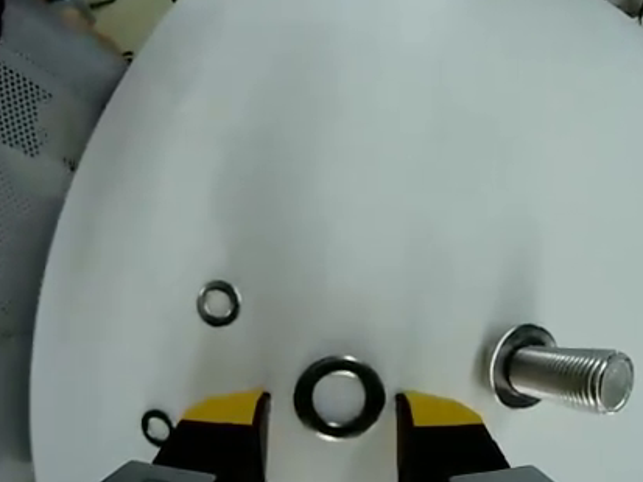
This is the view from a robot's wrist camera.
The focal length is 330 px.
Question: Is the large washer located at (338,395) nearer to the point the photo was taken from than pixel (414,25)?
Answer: Yes

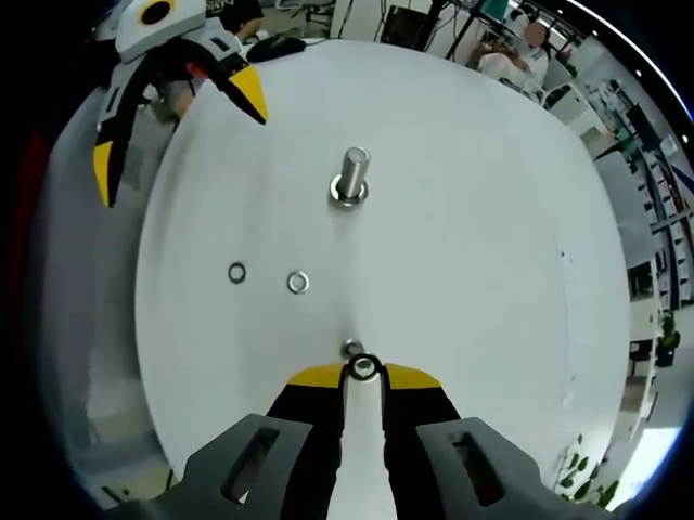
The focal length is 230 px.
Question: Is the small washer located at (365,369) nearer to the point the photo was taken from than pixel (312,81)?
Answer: Yes

